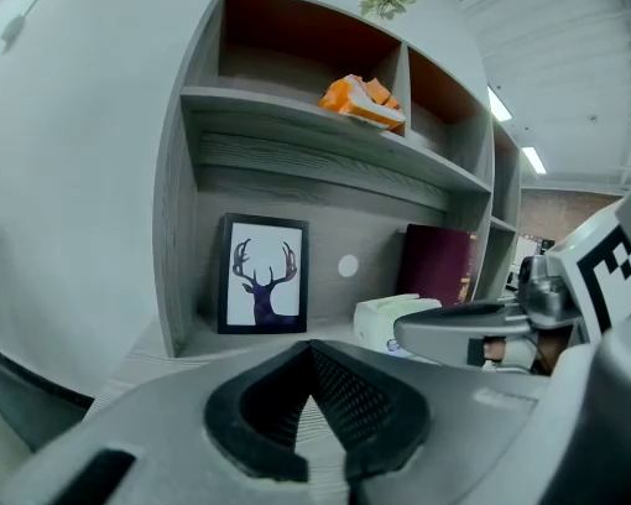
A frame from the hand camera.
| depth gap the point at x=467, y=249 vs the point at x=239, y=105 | 0.10 m |
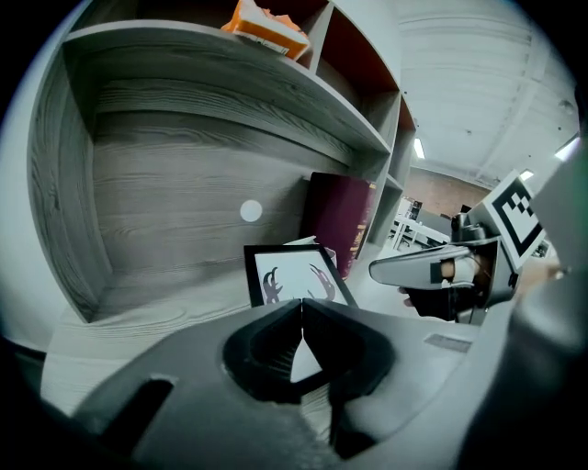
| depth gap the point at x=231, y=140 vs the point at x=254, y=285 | 0.04 m |
